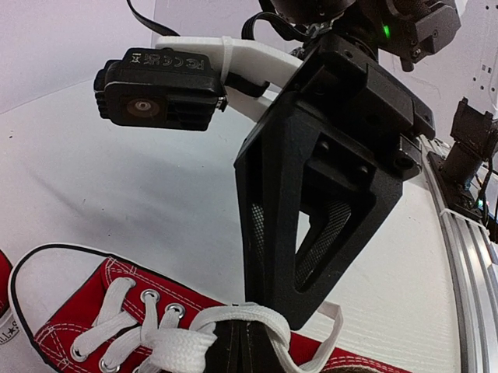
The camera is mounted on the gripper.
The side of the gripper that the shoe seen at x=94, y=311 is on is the left.
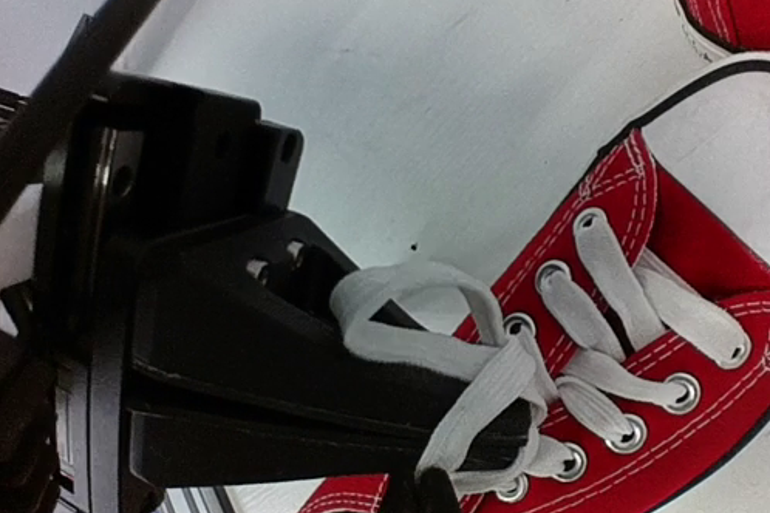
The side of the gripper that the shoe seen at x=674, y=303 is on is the right.
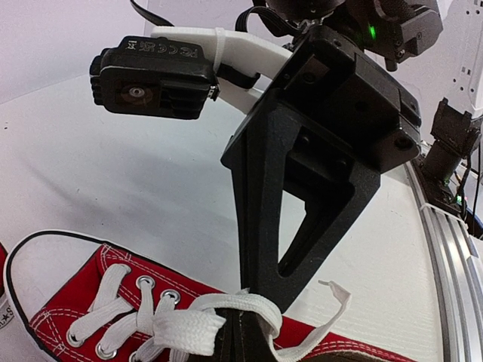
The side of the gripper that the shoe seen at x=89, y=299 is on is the left.
